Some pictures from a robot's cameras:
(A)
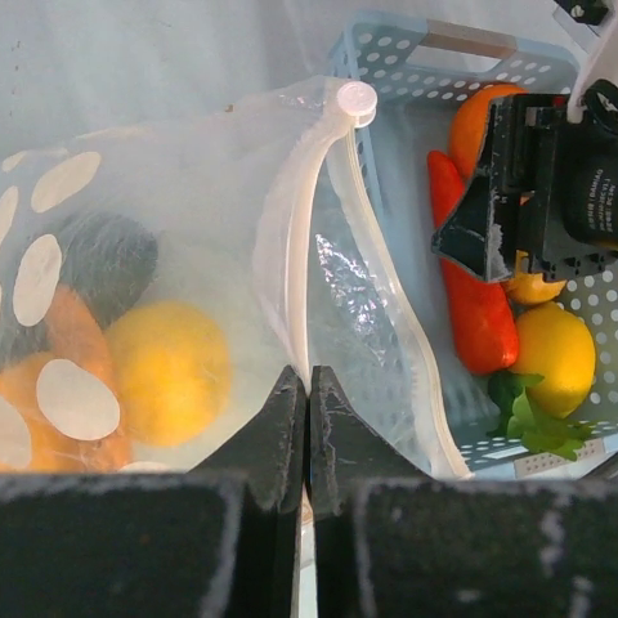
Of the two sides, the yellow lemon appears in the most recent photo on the right.
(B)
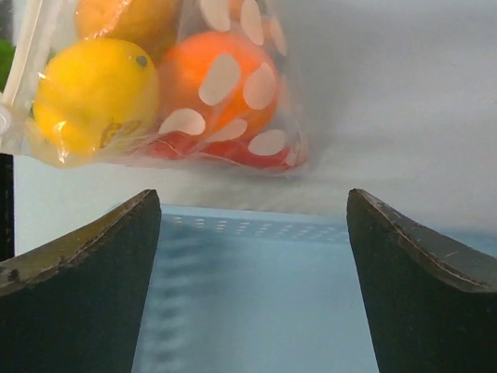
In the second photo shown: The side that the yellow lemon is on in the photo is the left.
